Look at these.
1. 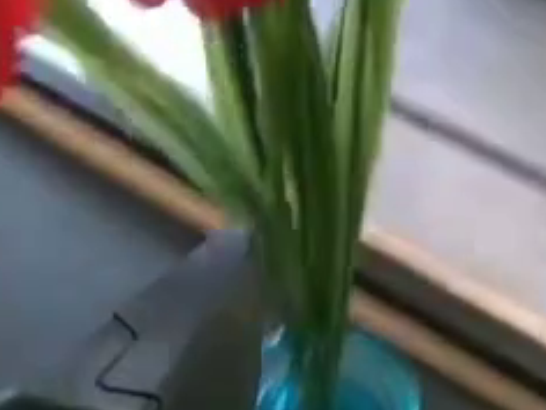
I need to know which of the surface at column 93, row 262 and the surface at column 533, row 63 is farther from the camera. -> The surface at column 533, row 63
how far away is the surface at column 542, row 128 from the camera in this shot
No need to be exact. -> ~7 ft
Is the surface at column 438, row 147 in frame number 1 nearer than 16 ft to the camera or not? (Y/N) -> Y
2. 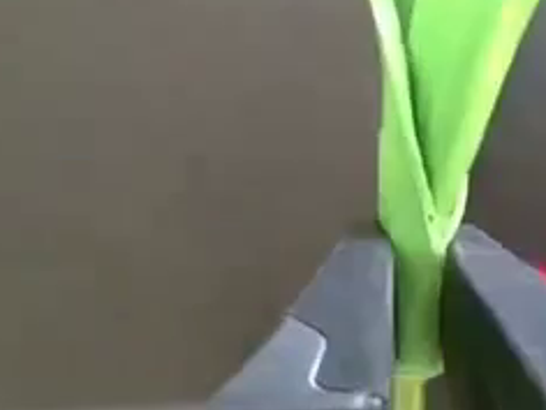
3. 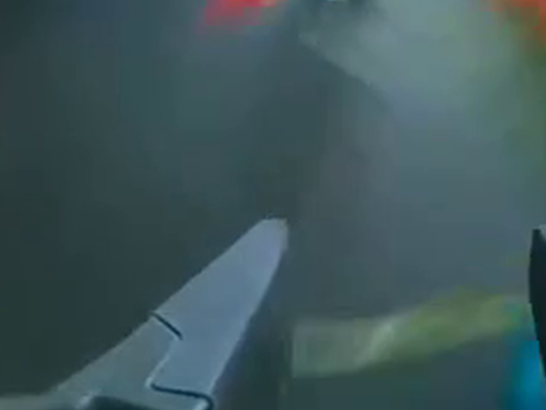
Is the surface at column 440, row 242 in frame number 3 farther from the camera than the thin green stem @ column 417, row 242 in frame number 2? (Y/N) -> Y
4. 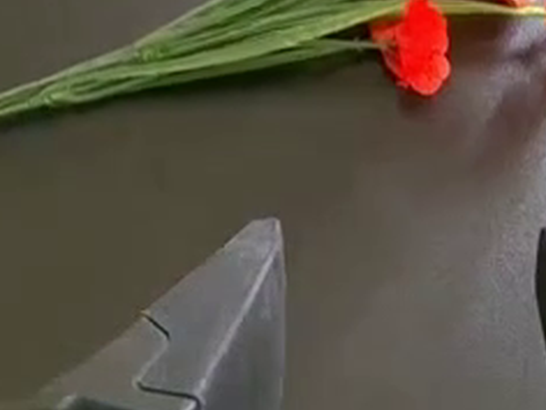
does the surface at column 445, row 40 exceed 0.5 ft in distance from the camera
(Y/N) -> Y
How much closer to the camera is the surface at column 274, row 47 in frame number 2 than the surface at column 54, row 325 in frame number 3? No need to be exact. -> 1 ft
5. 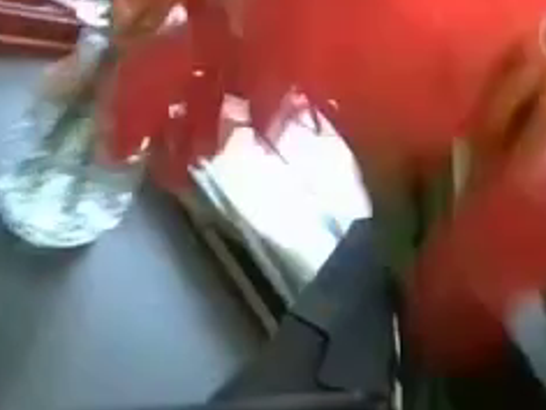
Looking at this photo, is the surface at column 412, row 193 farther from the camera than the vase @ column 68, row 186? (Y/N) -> N
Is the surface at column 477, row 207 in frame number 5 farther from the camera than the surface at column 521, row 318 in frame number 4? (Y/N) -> N
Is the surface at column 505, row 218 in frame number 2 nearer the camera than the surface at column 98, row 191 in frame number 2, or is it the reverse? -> The surface at column 505, row 218 in frame number 2
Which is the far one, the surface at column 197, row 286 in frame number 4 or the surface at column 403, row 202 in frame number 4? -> The surface at column 403, row 202 in frame number 4
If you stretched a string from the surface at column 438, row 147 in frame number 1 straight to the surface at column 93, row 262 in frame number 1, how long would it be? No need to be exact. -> ~5 ft
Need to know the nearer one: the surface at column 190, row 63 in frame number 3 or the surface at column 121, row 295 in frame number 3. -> The surface at column 121, row 295 in frame number 3
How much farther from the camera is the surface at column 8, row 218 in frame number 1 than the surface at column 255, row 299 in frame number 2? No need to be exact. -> 1 ft
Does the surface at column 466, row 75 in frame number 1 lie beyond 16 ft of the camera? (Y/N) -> N
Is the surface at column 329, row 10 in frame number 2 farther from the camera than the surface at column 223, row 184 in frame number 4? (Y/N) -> N
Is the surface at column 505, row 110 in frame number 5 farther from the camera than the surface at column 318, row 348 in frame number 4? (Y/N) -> N
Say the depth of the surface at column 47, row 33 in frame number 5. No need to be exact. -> ~2 ft
